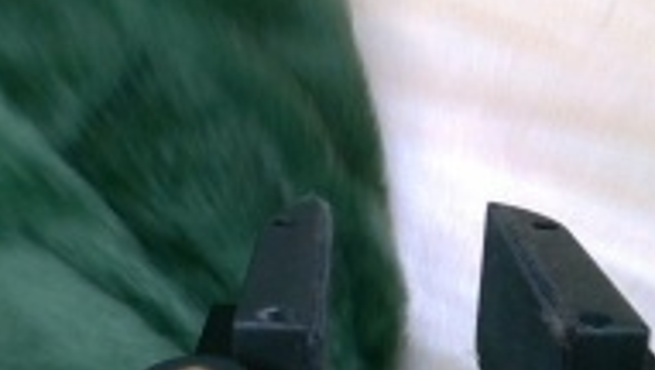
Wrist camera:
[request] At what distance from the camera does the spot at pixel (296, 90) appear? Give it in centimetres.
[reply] That's 13.2 centimetres.
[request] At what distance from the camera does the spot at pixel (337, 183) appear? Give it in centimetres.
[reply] That's 13.0 centimetres.
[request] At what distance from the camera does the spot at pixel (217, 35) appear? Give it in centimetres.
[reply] That's 13.4 centimetres.
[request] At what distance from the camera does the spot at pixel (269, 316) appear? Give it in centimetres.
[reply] That's 7.1 centimetres.
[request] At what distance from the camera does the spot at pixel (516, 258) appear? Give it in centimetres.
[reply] That's 8.8 centimetres.
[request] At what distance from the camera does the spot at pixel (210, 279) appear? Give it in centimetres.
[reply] That's 12.3 centimetres.
